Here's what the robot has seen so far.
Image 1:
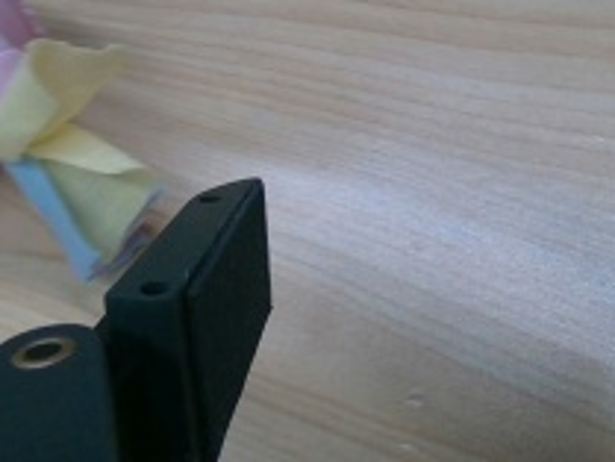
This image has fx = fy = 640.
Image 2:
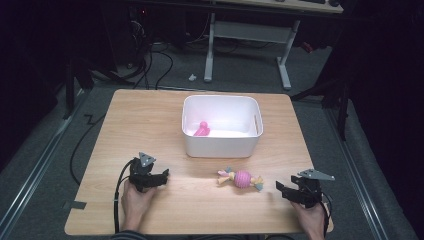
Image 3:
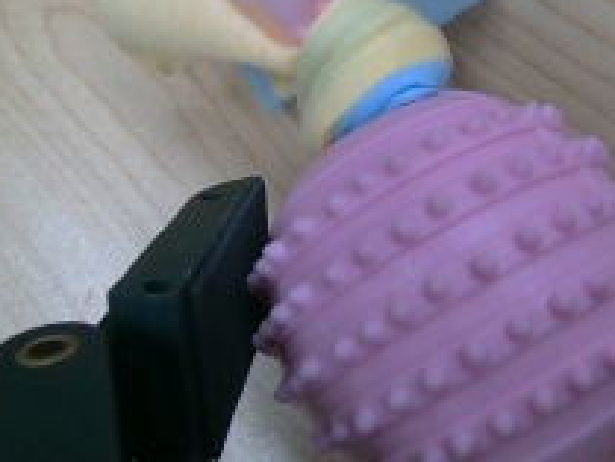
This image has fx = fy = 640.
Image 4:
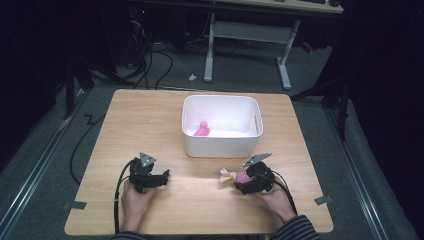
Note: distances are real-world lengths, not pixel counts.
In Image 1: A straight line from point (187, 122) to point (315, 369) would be 7 centimetres long.
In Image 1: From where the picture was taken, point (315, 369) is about 13 centimetres away.
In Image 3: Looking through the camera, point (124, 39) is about 12 centimetres away.
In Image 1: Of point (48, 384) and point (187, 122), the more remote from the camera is point (187, 122).
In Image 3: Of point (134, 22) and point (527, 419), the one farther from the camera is point (134, 22).
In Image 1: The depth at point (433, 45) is 16 centimetres.
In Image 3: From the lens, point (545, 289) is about 6 centimetres away.
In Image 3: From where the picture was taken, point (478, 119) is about 7 centimetres away.
